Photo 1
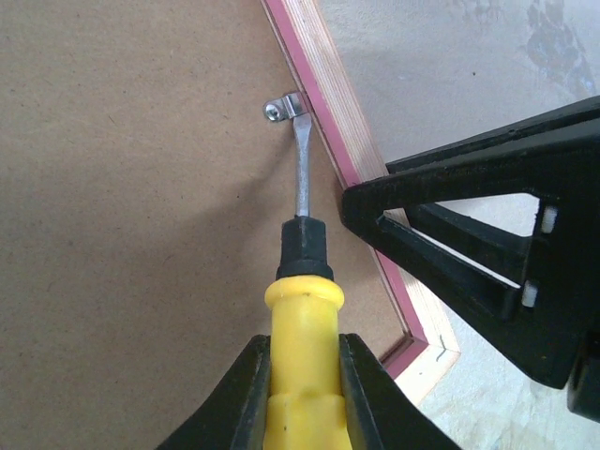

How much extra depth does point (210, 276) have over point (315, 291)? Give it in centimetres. 3.2 cm
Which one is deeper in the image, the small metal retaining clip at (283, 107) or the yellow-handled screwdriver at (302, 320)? The small metal retaining clip
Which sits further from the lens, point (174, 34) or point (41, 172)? Point (174, 34)
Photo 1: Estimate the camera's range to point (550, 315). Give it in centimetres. 8.7 cm
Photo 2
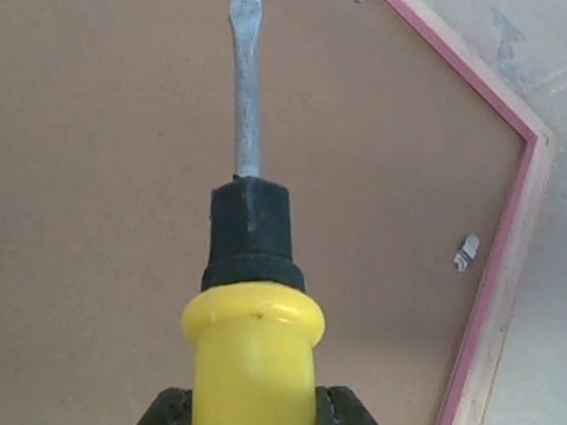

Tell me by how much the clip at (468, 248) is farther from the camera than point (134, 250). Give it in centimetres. 10.6 cm
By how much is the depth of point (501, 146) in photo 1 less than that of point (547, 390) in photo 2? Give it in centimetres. 24.1 cm
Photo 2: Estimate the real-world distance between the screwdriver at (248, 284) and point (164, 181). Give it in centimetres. 17.0 cm
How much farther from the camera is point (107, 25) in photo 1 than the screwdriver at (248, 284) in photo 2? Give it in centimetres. 2.2 cm
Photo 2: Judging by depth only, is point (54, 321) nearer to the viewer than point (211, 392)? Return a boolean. False
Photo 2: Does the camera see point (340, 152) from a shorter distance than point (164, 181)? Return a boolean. False
